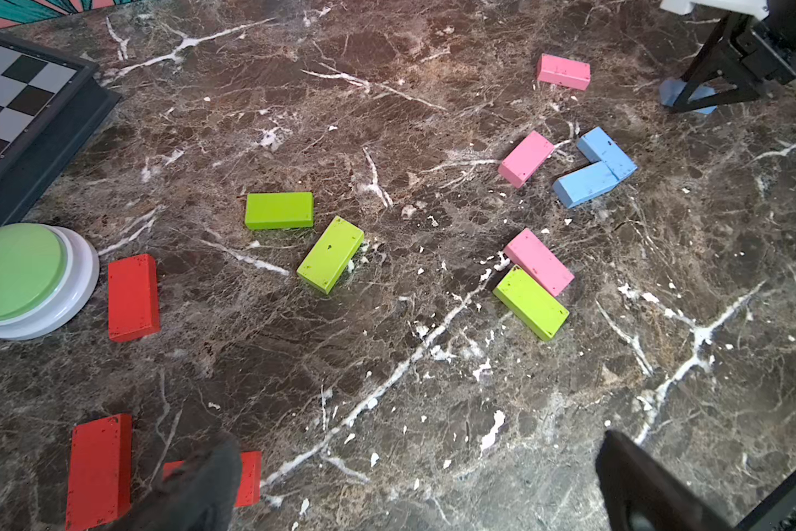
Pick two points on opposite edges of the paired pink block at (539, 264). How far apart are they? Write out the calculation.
Real size ≈ 6.1 cm
Endpoints: (514, 239), (564, 288)
Size in pixels = √((564 - 514)² + (288 - 239)²) = 70 px
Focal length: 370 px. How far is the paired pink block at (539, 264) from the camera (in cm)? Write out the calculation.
Depth = focal length × real size / size in pixels = 370 × 6.1 / 70 = 32.2 cm
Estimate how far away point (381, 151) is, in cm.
39.0
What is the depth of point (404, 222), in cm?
35.9
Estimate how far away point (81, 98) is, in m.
0.350
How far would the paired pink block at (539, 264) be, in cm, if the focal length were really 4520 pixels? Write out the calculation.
Depth = focal length × real size / size in pixels = 4520 × 6.1 / 70 = 393.9 cm
